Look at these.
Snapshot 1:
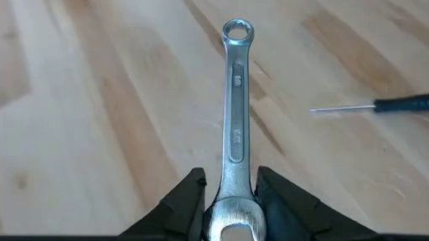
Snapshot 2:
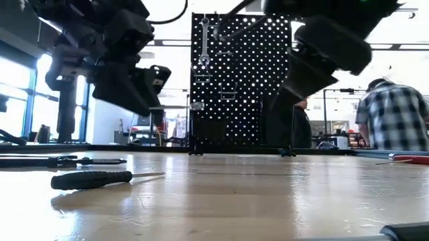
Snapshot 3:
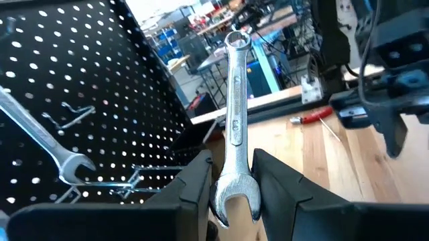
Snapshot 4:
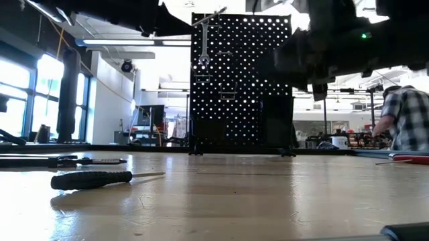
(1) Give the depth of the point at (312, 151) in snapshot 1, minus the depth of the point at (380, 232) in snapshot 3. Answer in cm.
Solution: 14.3 centimeters
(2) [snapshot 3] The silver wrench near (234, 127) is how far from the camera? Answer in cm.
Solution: 10.8 centimeters
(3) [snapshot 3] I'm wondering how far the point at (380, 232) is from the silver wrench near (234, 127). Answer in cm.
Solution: 7.6 centimeters
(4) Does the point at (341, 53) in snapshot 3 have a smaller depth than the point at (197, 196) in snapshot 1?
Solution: nope
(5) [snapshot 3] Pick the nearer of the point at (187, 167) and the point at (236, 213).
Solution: the point at (187, 167)
